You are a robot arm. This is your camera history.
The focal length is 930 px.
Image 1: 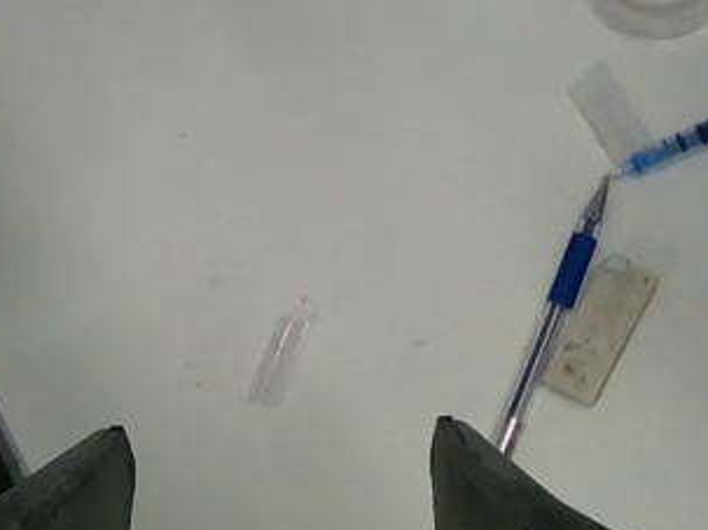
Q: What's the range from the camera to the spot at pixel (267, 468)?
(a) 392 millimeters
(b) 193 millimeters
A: a
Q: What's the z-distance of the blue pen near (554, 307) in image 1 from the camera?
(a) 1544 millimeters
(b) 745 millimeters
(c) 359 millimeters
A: c
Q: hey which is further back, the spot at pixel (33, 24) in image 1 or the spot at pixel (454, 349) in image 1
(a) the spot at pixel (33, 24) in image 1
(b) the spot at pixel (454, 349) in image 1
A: a
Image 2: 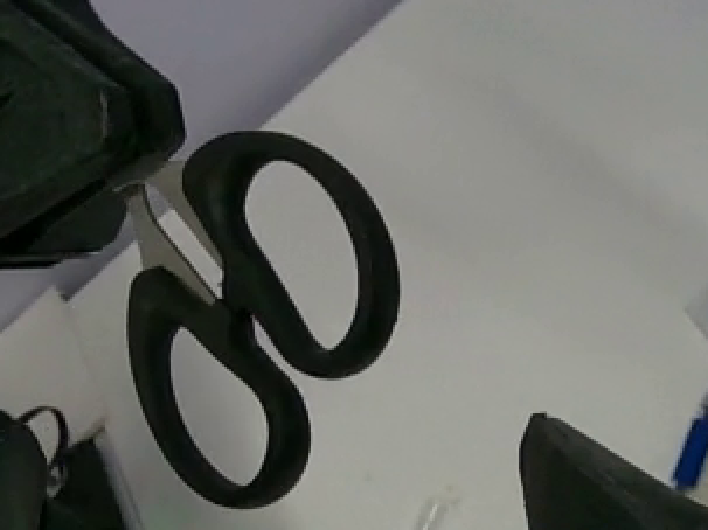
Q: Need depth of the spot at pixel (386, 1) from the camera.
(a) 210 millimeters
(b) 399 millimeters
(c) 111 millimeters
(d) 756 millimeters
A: d
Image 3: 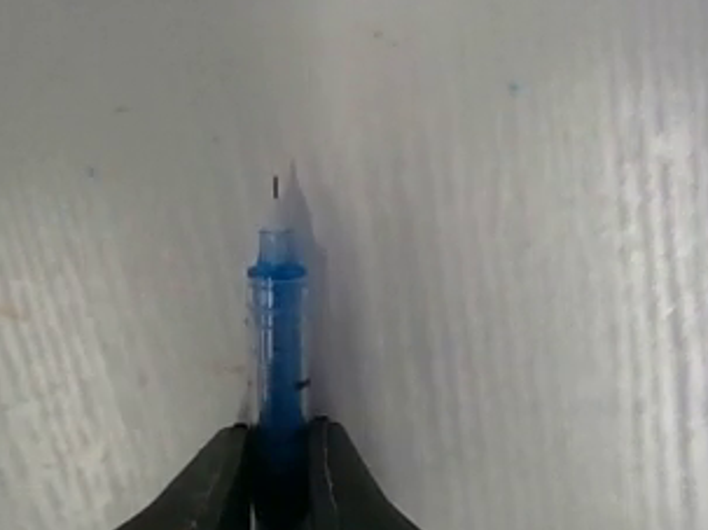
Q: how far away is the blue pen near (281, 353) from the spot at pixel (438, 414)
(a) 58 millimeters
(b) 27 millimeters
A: b
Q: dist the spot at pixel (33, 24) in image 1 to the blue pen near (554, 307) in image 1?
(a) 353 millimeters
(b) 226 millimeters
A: a
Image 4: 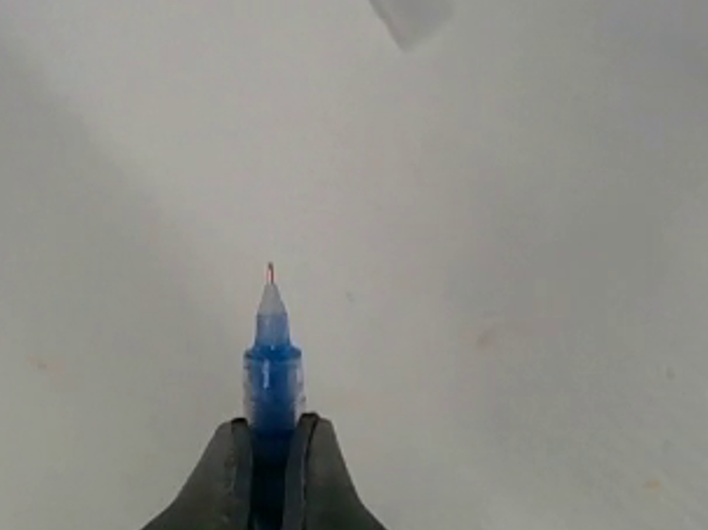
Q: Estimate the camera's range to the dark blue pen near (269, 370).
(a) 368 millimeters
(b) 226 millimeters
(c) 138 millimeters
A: c
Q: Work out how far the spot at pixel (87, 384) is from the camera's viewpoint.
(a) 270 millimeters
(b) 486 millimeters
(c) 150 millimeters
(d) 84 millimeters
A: a
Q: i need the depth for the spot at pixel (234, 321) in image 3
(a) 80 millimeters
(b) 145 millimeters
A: b
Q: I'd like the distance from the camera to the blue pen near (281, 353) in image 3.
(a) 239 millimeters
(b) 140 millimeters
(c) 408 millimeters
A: b
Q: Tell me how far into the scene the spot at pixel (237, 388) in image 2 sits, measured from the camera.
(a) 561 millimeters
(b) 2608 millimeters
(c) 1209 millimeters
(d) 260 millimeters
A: a
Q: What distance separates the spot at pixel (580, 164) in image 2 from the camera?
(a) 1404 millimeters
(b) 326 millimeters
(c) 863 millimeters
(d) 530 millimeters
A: d
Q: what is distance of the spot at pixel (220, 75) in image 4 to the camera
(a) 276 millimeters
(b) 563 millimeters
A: a
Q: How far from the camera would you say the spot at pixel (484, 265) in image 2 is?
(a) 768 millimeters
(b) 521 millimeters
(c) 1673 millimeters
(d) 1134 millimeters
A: b
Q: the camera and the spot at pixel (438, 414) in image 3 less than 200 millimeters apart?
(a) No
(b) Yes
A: b
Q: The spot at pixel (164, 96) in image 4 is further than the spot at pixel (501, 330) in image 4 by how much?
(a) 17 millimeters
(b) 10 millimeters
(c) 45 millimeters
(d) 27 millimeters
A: c
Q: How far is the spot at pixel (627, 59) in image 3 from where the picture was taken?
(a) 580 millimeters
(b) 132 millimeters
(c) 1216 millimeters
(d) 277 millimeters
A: b
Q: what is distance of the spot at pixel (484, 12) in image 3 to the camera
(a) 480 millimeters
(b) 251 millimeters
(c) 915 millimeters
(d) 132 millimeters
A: d
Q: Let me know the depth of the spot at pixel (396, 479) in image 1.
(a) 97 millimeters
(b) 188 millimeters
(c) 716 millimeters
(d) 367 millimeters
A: d
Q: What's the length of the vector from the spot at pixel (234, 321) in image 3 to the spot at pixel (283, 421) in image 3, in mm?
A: 18 millimeters
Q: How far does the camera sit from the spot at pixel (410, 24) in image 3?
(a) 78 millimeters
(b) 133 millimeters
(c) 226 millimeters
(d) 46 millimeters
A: b
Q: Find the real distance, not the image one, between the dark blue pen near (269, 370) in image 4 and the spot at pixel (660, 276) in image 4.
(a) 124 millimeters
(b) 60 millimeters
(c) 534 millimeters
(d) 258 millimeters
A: a
